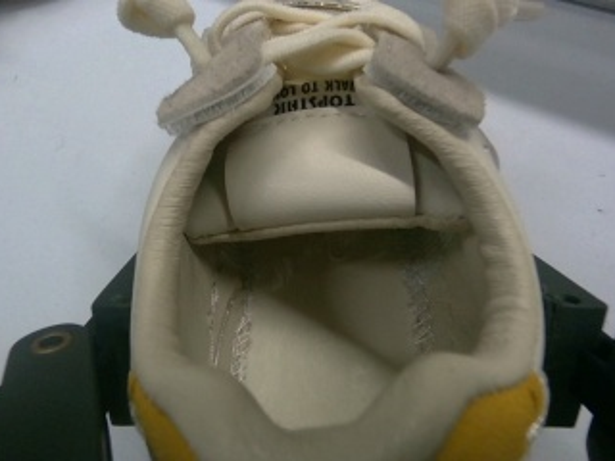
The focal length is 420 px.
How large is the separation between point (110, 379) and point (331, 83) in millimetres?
64

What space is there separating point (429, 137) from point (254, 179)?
30 mm

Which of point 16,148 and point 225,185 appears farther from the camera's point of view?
point 16,148

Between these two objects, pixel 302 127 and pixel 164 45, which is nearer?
pixel 302 127

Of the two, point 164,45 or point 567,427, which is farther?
point 164,45

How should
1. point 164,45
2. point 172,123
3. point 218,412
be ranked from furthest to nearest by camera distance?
1. point 164,45
2. point 172,123
3. point 218,412

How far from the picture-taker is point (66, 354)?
60mm

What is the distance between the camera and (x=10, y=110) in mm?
157

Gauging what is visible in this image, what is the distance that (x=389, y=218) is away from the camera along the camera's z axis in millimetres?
72

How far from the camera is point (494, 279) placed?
2.58 inches

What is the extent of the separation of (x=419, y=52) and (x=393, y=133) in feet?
0.05

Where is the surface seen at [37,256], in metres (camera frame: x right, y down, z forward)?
(-0.085, 0.008, 0.126)

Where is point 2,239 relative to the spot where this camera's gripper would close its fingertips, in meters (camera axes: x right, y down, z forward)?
(-0.102, -0.006, 0.017)

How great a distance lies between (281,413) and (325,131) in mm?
52

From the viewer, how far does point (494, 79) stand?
0.15 meters

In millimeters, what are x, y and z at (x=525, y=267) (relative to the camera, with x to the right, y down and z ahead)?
(33, 6, 65)

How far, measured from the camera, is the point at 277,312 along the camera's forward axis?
8.5 cm

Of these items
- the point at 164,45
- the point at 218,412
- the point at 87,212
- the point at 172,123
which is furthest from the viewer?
the point at 164,45

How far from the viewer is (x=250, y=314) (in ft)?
0.28

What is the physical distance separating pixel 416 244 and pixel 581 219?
73 mm

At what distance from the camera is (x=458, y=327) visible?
0.236ft

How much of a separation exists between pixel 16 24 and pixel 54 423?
207 mm

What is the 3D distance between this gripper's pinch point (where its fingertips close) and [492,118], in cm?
8.3

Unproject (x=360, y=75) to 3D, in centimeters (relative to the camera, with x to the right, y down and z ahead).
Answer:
(0.9, -2.7, 7.3)

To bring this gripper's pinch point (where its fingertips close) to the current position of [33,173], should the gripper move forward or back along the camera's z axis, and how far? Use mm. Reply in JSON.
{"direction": "forward", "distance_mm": 29}

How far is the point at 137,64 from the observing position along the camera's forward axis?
16.7cm

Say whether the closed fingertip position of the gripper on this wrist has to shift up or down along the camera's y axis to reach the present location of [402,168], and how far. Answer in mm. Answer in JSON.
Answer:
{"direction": "up", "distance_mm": 19}
